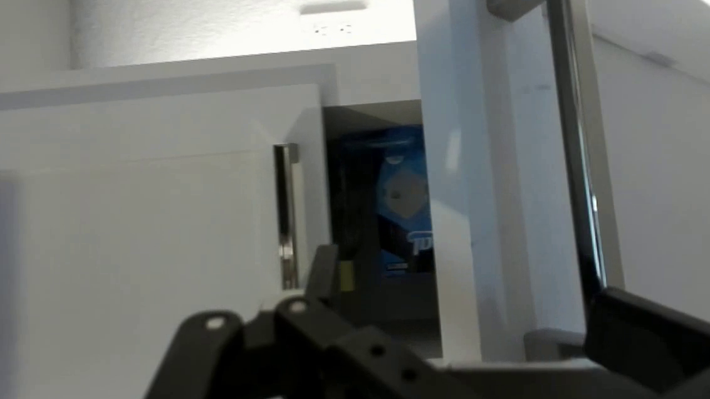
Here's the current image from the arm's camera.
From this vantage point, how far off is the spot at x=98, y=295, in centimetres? 40.3 cm
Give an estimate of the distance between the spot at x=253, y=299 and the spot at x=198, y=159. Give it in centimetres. 13.0 cm
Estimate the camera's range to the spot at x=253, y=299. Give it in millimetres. 385 mm
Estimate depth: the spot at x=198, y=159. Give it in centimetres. 40.5 cm
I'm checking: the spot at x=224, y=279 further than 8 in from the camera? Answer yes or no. Yes
